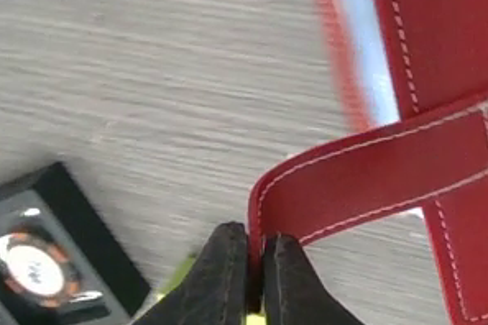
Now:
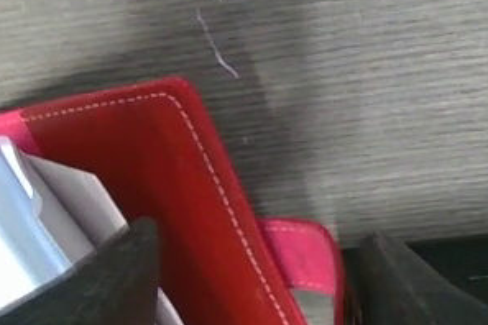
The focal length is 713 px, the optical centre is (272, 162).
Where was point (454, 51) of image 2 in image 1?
out of view
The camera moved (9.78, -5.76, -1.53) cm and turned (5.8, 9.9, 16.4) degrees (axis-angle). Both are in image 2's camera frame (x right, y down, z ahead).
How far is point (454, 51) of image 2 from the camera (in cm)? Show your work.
Match in image 1: out of view, so can't triangulate
Depth ~ 18.6 cm
